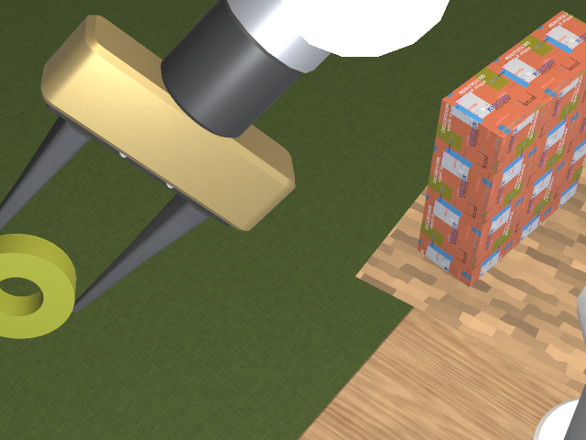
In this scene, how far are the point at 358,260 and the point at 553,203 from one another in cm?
84.7

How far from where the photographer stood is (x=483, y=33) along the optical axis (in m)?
2.355

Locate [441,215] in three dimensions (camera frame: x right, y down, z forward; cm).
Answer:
(13.6, -0.4, 104.0)

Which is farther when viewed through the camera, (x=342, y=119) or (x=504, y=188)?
(x=342, y=119)

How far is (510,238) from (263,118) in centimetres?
114.3

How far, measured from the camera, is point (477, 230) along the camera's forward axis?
3.323 feet

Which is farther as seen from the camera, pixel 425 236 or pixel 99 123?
pixel 425 236

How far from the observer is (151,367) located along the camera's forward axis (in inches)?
70.65

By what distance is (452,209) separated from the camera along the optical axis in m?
1.022

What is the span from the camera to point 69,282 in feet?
2.320

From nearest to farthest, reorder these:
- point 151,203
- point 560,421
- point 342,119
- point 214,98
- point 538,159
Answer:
point 214,98 → point 560,421 → point 538,159 → point 151,203 → point 342,119

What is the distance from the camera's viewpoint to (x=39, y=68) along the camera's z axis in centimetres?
225.2

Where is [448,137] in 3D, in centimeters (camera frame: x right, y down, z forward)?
(13.2, -7.1, 97.2)

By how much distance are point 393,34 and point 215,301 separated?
4.351 ft

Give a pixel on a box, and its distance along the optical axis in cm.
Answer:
(507, 150), 94.7 cm

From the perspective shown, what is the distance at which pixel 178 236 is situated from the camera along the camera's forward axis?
2.271 ft

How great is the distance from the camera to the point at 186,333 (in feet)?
6.034

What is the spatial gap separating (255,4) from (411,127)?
1.594m
